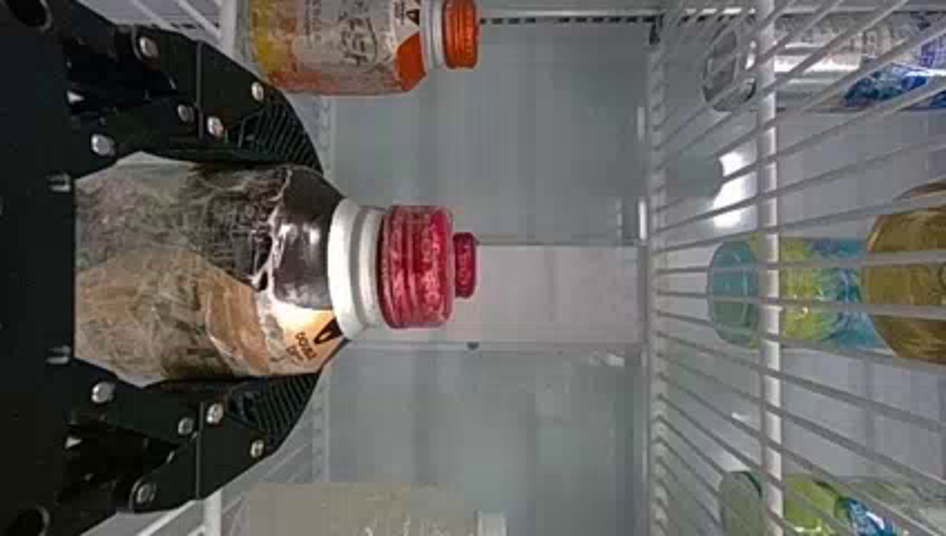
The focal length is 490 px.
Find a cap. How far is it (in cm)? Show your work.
Position in the image: (422, 264)
Endpoints: (427, 206), (427, 327)
Apparent size = 327 - 206 = 121 px
Physical size: about 3.8 cm
Depth = focal length * physical size / apparent size = 490 * 3.8 / 121 = 15.4 cm
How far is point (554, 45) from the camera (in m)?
0.426
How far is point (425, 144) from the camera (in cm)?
43.5
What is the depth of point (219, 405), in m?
0.121
